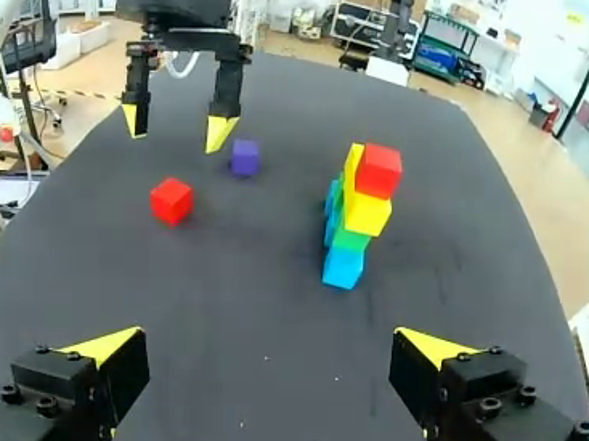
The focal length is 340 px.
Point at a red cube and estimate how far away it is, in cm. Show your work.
Pixel: (172, 198)
Edges: (156, 216), (187, 185)
Span in pixels = sqrt((187 - 156)^2 + (216 - 185)^2) = 44 px
True span: about 4.3 cm
Depth = focal length * true span / span in pixels = 340 * 4.3 / 44 = 33.2 cm
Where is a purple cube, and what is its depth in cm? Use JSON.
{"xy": [244, 149], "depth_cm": 38.5}
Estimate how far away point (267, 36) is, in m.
3.512
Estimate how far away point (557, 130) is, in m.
3.272
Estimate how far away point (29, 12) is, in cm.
233.7
